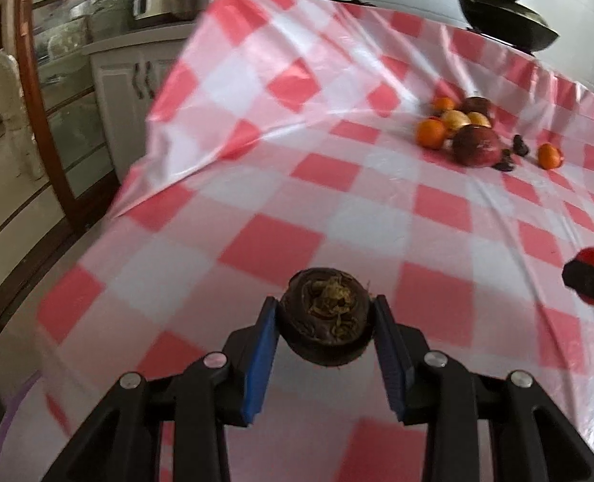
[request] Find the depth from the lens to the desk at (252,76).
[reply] ~10.8 inches
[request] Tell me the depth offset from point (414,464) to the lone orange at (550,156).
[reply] ~9.0 inches
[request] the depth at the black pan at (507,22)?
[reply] ~16.3 inches
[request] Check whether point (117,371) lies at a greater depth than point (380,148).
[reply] nope
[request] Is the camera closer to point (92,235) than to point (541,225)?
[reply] nope
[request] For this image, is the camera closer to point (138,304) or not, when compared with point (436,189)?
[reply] yep
